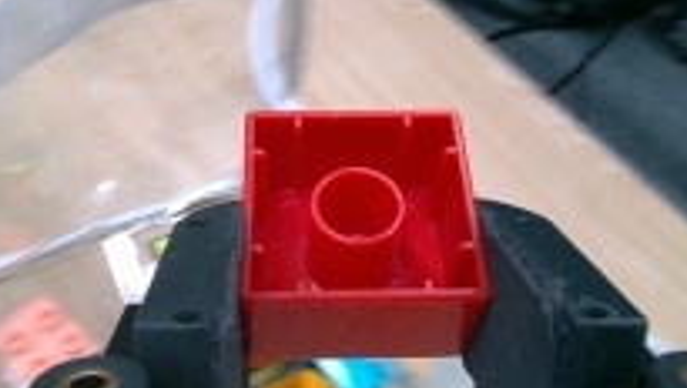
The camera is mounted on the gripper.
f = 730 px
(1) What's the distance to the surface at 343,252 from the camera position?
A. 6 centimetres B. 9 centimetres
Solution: B
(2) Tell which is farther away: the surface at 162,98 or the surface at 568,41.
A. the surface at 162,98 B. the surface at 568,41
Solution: B
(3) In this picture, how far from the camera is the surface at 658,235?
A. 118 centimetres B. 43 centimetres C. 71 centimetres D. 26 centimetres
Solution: B
